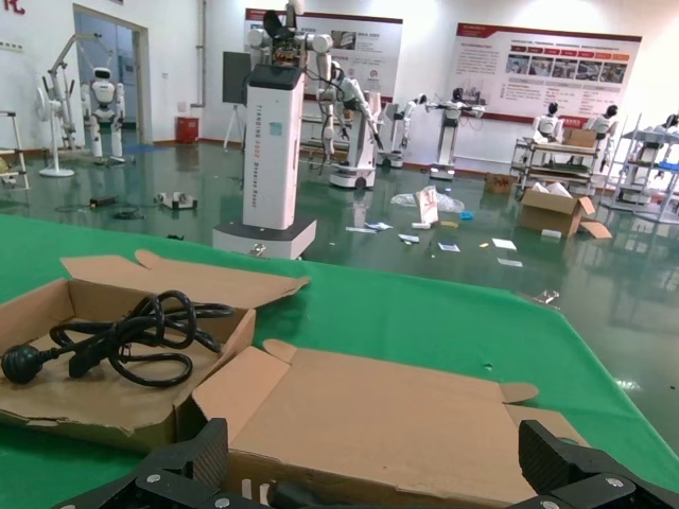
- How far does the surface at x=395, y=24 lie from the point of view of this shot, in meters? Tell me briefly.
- The distance from the camera to the surface at x=395, y=24 is 6.217 m.
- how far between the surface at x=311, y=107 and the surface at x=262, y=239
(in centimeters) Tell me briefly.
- Taking depth into account, the surface at x=311, y=107 and the surface at x=262, y=239 are 375.3 cm apart.
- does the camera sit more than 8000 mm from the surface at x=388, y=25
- no
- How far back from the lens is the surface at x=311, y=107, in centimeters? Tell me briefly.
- Seen from the camera, the surface at x=311, y=107 lies at a depth of 565.0 cm.
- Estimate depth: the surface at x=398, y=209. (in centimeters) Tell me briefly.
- The z-distance from the camera to the surface at x=398, y=209 is 470.5 cm.
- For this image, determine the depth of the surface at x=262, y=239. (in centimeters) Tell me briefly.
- Along the camera's viewing axis, the surface at x=262, y=239 is 243.2 cm out.
